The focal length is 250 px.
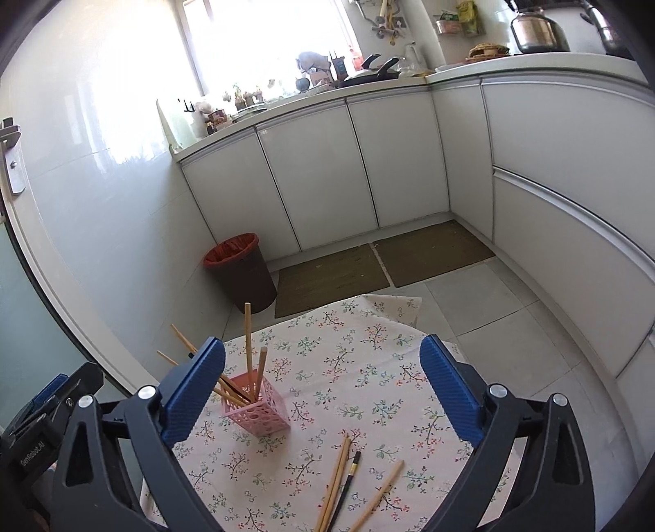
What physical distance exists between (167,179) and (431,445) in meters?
1.194

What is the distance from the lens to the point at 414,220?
1226 mm

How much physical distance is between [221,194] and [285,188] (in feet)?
1.008

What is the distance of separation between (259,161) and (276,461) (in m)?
1.067

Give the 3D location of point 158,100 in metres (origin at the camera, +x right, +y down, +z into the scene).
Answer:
(-0.776, -0.800, 0.793)

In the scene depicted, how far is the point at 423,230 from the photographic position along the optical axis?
1.249m

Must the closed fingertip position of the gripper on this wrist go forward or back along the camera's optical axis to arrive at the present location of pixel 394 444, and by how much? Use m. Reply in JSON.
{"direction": "forward", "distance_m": 0.169}

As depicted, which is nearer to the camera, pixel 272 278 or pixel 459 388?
pixel 459 388

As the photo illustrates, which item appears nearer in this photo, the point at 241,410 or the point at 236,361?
the point at 241,410

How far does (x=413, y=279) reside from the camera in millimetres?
982

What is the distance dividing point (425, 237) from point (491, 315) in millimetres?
586

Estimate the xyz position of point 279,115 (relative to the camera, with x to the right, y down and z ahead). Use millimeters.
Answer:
(-184, -647, 898)

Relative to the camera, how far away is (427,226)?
1260mm

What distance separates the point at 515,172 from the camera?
1.911ft

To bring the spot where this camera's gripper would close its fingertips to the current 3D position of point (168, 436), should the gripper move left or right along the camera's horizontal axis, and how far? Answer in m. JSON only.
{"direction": "left", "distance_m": 0.050}

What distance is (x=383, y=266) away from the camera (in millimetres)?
1115

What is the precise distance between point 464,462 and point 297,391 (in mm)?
318

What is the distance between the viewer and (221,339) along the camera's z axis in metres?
1.020

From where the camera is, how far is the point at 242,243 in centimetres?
113.9

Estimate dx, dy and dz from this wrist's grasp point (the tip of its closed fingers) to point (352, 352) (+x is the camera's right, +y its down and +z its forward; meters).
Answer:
(0.054, 0.122, 0.340)

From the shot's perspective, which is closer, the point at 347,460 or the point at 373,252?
the point at 347,460

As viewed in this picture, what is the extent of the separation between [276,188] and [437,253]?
2.564ft

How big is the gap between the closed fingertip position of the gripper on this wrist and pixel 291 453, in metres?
0.327

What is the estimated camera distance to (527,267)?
0.668m

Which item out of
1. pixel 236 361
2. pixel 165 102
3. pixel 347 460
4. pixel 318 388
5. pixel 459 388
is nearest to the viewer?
pixel 459 388

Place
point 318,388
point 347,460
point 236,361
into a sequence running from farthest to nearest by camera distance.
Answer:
point 236,361 > point 318,388 > point 347,460

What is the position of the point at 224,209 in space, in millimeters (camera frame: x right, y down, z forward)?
(-472, -293, 1117)
